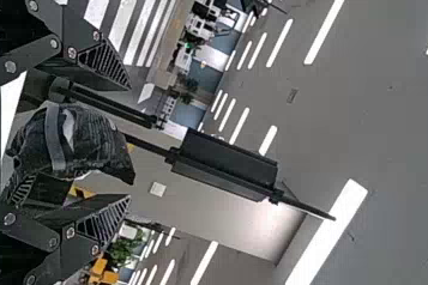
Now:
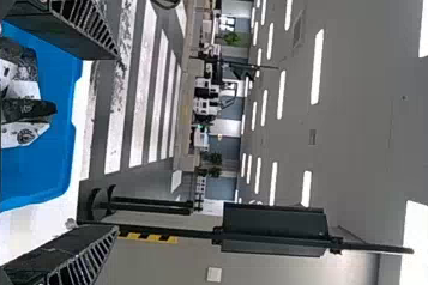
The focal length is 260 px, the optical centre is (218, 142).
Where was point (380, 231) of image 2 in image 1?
[315, 197]
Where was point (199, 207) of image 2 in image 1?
[161, 126]
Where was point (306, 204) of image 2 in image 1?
[263, 153]
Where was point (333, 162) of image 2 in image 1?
[301, 125]
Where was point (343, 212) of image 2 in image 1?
[291, 172]
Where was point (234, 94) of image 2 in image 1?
[232, 25]
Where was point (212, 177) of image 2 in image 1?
[182, 102]
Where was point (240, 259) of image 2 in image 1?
[186, 183]
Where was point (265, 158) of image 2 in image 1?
[240, 101]
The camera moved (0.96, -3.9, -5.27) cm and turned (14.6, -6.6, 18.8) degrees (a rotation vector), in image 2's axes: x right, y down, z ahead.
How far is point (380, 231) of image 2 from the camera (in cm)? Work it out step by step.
Same point in image 1: (315, 197)
Lens distortion: small
Corrected for the turn = (315, 197) rotated by (-14.6, 6.6, -18.8) degrees = (386, 230)
Shift in x = 386 - 380 = 6 px, too small to triangulate
Estimated depth ≈ 239.4 cm
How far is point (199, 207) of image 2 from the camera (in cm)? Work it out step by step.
Same point in image 1: (161, 126)
Lens distortion: small
Corrected for the turn = (161, 126) rotated by (-14.6, 6.6, -18.8) degrees = (199, 206)
Shift in y = 206 - 207 = -1 px, too small to triangulate
Estimated depth ≈ 943.2 cm
